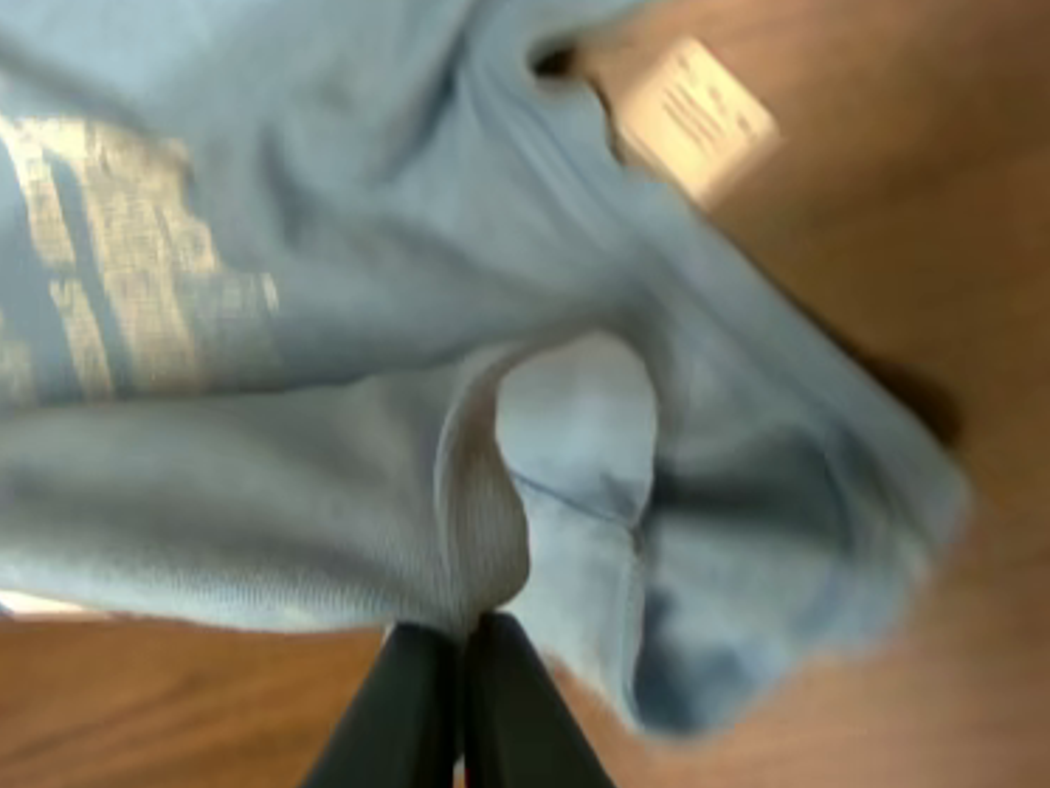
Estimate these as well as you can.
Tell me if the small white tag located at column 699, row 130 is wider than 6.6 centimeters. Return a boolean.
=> False
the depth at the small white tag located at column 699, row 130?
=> 19.5 centimeters
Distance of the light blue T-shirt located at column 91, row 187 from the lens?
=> 25.0 centimeters
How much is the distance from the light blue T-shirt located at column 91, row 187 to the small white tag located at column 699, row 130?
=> 16.2 centimeters
